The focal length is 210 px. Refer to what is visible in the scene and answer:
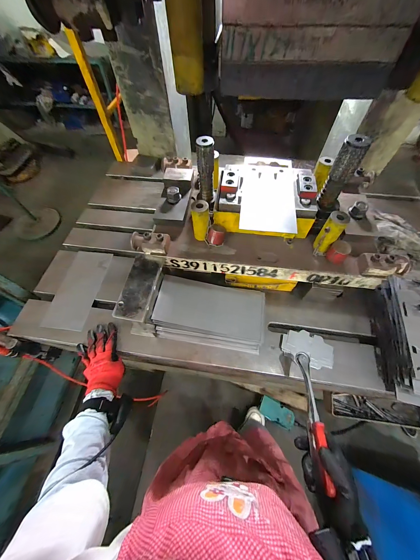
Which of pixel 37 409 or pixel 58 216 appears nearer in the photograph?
pixel 37 409

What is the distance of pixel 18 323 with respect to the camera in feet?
1.895

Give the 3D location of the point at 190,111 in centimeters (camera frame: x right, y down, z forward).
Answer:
(-15.0, -127.8, 160.8)

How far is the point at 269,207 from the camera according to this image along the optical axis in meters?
0.483

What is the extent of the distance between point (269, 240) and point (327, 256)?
0.138 m

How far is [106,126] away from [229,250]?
936 mm

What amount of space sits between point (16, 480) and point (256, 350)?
1383 mm

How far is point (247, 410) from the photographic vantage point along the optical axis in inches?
47.24

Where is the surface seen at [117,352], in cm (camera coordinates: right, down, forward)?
(-23.2, 18.3, 53.4)

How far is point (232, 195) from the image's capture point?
49.6cm

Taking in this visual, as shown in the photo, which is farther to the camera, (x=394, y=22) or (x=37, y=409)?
(x=37, y=409)

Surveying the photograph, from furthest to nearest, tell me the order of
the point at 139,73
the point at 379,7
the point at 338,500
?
the point at 139,73 → the point at 338,500 → the point at 379,7

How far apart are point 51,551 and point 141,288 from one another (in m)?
0.367

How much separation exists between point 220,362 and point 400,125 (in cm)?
97.6

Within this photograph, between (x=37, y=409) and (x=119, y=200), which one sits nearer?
(x=119, y=200)

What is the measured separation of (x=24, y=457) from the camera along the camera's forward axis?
0.973 metres

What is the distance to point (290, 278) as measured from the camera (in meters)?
0.527

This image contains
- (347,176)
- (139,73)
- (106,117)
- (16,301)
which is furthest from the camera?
(106,117)

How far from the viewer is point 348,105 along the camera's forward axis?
83.9cm

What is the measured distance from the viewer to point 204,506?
225mm

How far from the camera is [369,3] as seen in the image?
22.9cm

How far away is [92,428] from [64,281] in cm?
42.0

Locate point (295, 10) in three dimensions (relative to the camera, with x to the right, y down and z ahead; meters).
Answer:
(0.097, -0.306, 0.241)
